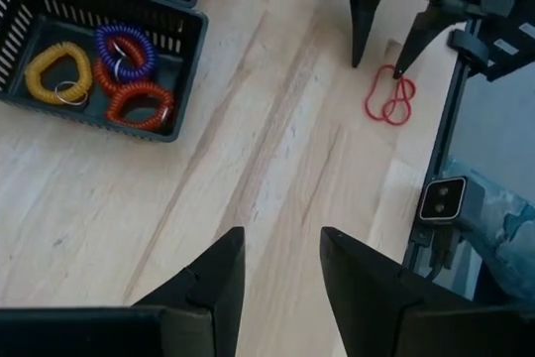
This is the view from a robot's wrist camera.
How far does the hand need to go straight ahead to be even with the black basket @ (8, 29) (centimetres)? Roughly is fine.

17 cm

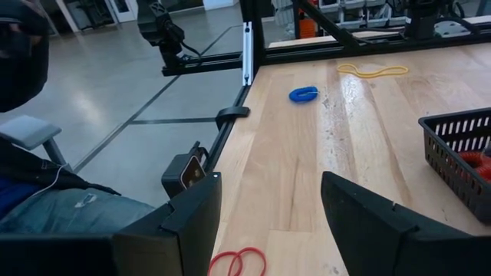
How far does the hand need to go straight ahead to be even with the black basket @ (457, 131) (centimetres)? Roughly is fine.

16 cm

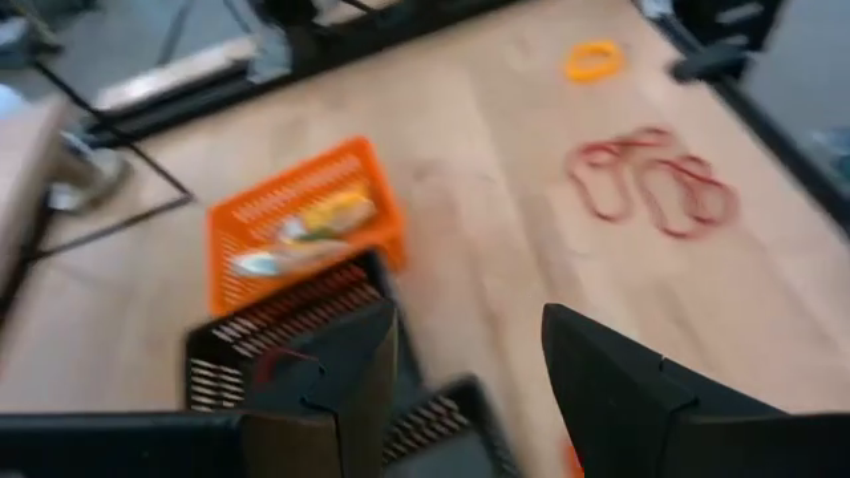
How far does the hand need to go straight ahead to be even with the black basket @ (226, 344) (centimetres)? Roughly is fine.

17 cm

